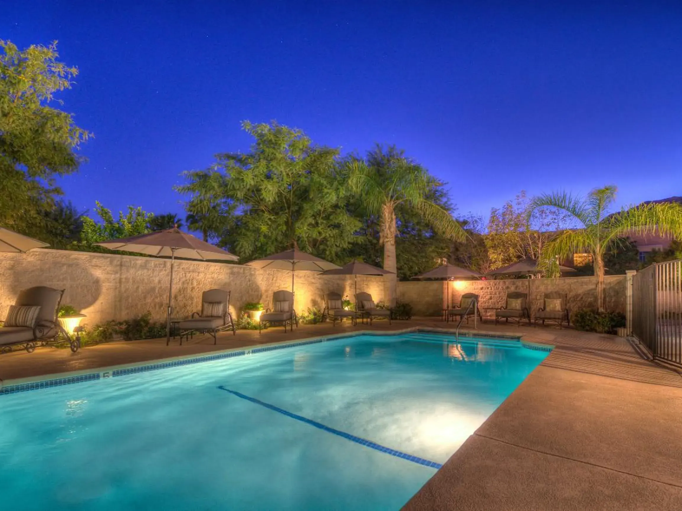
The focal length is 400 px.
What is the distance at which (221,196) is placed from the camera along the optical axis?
14303mm

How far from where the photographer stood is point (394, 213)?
46.7ft

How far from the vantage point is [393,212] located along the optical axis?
13.9 metres

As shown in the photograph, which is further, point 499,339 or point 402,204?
point 402,204

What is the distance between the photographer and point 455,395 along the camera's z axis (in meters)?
5.79

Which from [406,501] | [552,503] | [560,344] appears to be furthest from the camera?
[560,344]

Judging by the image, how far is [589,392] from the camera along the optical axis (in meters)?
4.10

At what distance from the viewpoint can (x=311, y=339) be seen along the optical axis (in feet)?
29.6

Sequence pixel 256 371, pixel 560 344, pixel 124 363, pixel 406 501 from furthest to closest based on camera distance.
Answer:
1. pixel 560 344
2. pixel 256 371
3. pixel 124 363
4. pixel 406 501

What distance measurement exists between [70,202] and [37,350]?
1211 inches

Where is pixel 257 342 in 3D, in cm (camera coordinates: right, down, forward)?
(-170, 177, 799)

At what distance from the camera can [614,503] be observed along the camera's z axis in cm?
197

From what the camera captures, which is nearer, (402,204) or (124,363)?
(124,363)

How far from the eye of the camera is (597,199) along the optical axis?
34.7 ft

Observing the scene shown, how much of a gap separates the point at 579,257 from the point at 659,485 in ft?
89.4

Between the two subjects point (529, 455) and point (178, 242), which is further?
point (178, 242)

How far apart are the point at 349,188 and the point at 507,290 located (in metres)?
6.73

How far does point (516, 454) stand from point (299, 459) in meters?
1.97

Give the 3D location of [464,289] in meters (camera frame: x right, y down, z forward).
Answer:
(4.62, 1.29, 15.56)

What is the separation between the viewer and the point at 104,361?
5.56 m

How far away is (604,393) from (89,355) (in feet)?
22.4

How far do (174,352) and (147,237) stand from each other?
2144mm

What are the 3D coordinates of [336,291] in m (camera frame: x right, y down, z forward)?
(-0.20, 1.28, 14.48)
